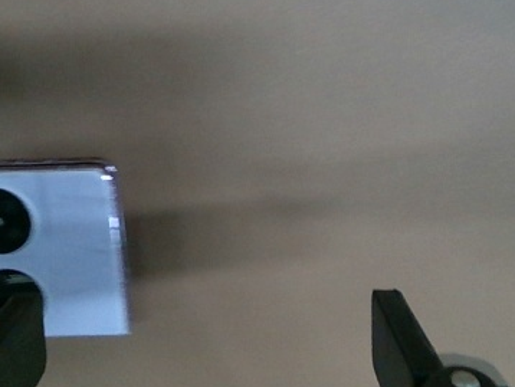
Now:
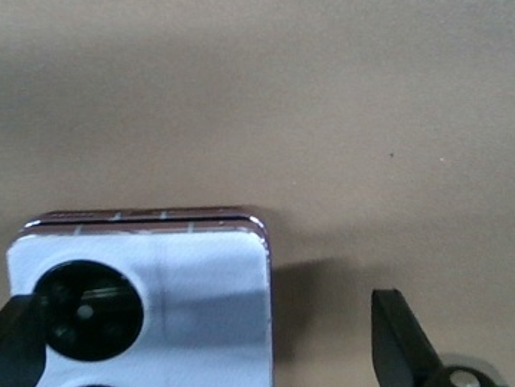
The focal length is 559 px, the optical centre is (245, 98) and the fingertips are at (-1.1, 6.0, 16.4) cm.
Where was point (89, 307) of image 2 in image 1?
out of view
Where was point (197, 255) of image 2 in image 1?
[67, 185]
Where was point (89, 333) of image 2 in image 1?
out of view
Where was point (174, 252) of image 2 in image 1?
[53, 183]
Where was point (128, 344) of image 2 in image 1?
[25, 243]
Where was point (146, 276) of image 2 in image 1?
[35, 199]
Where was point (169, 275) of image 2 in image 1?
[50, 199]
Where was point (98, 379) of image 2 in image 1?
[6, 265]
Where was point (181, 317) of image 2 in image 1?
[59, 226]
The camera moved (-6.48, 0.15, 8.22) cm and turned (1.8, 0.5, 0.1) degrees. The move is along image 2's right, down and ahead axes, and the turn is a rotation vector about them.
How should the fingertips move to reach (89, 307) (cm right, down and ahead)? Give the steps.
In image 1: out of view, so can't triangulate
Depth ≈ 15.6 cm
Right of the camera = (x − centre x) × depth / focal length = (89 − 245) × 15.6 / 559 = -4.4 cm
Down from the camera = (y − centre y) × depth / focal length = (307 − 98) × 15.6 / 559 = 5.8 cm
Offset = (right, down, depth) − fingertips = (-4.4, 5.8, 15.6) − (-1.1, 6.0, 16.4) = (-3.3, -0.2, -0.8) cm
Between the fingers? maybe
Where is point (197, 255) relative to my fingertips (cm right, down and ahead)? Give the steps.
In image 1: (67, 185)
Lens distortion: small
Without the rotation = (67, 185) rotated by (-1.8, -0.5, -0.1) degrees = (61, 204)
Disparity in x = 61 − 197 = -136 px
Pixels from centre = 61 − 245 = -184 px
Depth = (focal length × move right − pixels from centre × move ahead) / disparity = (559 × (-6.48) − (-184) × 8.22) / (-136) = (-3622.32 − (-1512.48)) / (-136) = -2109.84 / (-136) = 15.5 cm
Right of the camera = (x − centre x) × depth / focal length = (197 − 245) × 15.5 / 559 = -1.3 cm
Down from the camera = (y − centre y) × depth / focal length = (255 − 98) × 15.5 / 559 = 4.4 cm
Offset = (right, down, depth) − fingertips = (-1.3, 4.4, 15.5) − (-1.1, 6.0, 16.4) = (-0.2, -1.6, -0.9) cm
Between the fingers? maybe
